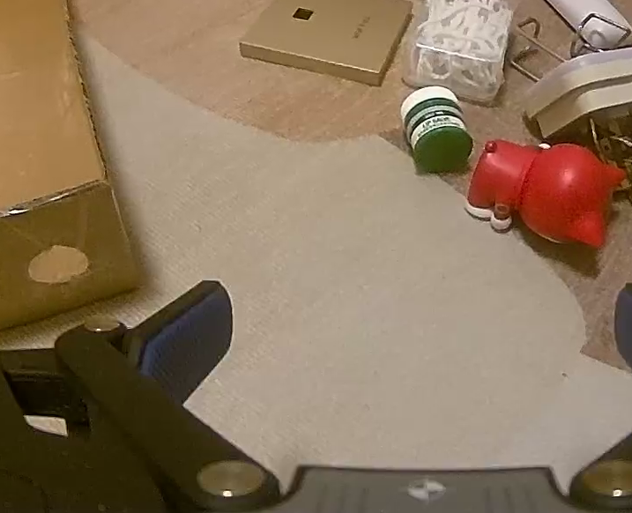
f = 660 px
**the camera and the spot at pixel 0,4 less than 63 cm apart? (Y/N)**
Y

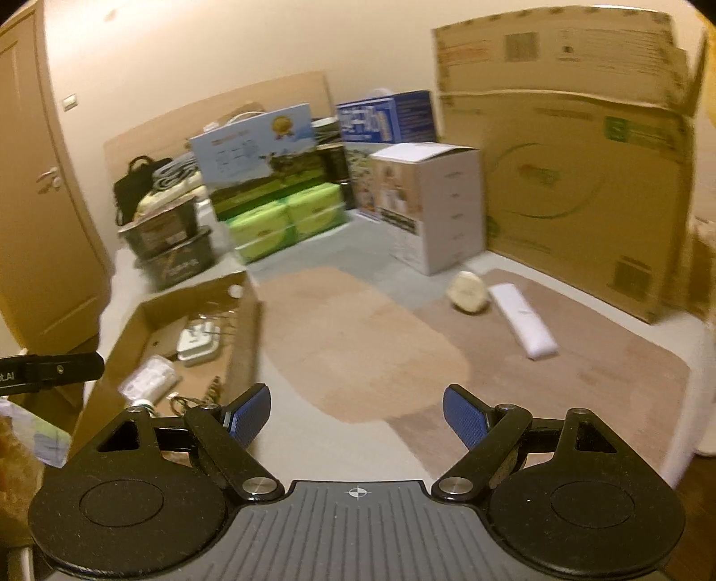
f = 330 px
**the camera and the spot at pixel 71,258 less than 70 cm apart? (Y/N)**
N

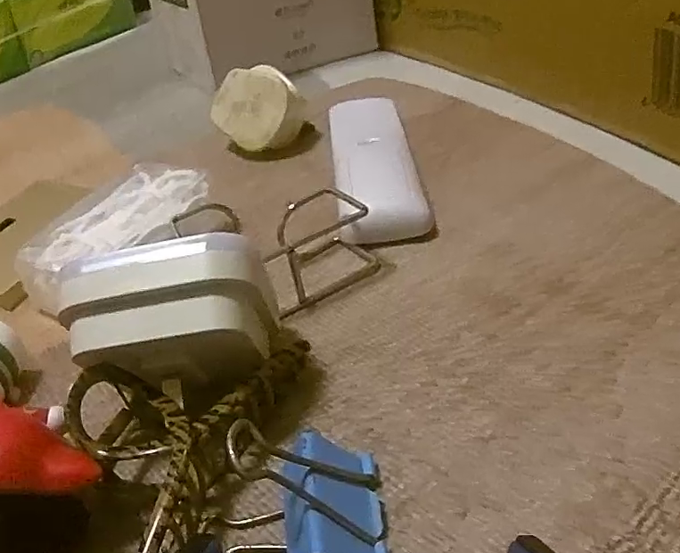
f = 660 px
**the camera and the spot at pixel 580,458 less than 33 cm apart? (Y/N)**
Y

